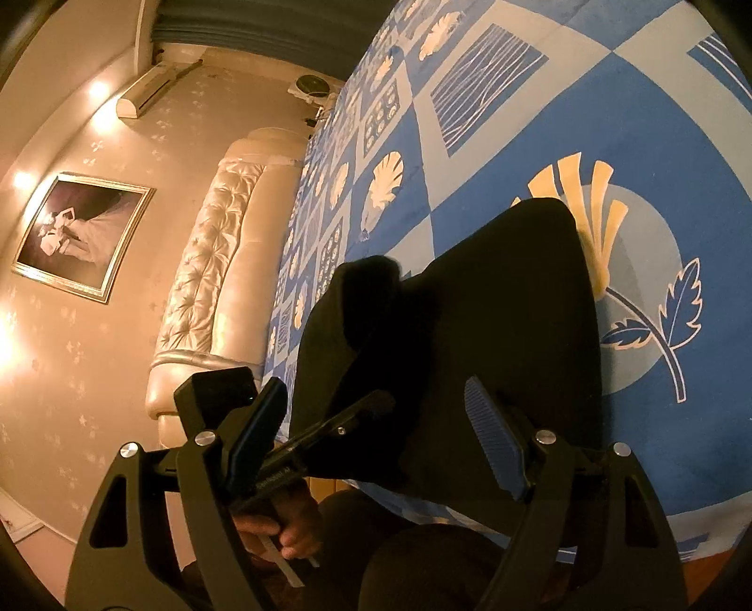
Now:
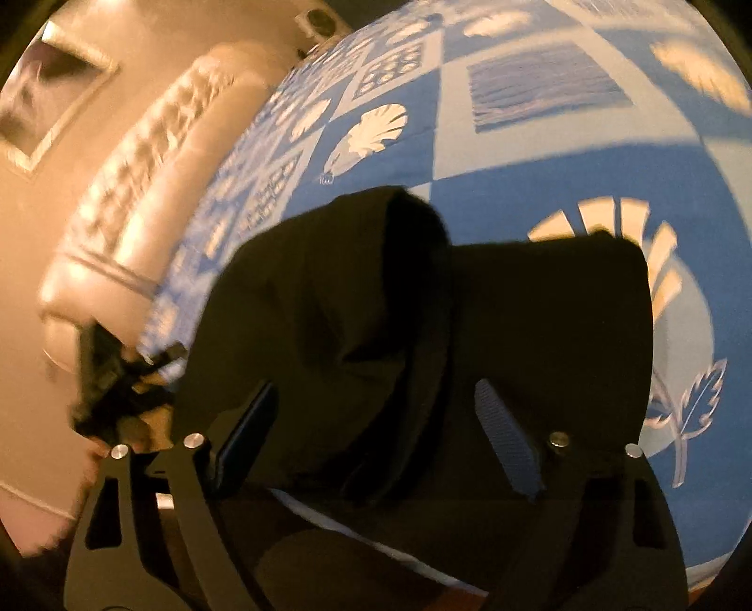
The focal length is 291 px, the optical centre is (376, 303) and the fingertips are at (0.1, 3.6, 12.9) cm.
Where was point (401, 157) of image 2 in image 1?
[407, 200]
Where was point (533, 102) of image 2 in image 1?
[479, 105]
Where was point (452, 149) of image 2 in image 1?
[437, 179]
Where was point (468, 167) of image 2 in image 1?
[451, 189]
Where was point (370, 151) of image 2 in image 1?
[386, 202]
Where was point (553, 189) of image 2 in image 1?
[508, 180]
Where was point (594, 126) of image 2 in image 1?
[525, 103]
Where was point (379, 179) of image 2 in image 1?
[397, 225]
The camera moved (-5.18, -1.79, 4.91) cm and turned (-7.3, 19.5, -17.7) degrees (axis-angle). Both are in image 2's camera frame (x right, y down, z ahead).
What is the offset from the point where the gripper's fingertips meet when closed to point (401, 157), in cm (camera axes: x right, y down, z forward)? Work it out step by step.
In image 1: (407, 200)
Lens distortion: small
Corrected for the turn = (407, 200) rotated by (7.3, -19.5, 17.7) degrees = (345, 156)
Disparity in x = 345 - 401 = -56 px
Pixels from centre = 345 - 376 = -31 px
Depth = (focal length * move right - pixels from centre * move ahead) / disparity = (291 * (-5.18) - (-31) * 4.91) / (-56) = (-1507.38 - (-152.21)) / (-56) = -1355.17 / (-56) = 24.2 cm
Right of the camera ~ 2.2 cm
Down from the camera ~ -13.4 cm
From the fingertips = (right, down, depth) - fingertips = (2.2, -13.4, 24.2) - (0.1, 3.6, 12.9) = (2.1, -17.0, 11.3) cm
If I closed now, would that point be between the fingertips? no
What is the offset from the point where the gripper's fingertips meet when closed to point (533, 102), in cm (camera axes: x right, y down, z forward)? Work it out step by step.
In image 1: (479, 105)
Lens distortion: too large to triangulate
Estimated depth ~ 17.6 cm
Right of the camera ~ 13.4 cm
Down from the camera ~ -17.2 cm
From the fingertips = (right, down, depth) - fingertips = (13.4, -17.2, 17.6) - (0.1, 3.6, 12.9) = (13.3, -20.8, 4.7) cm
If I closed now, would that point be between the fingertips? no
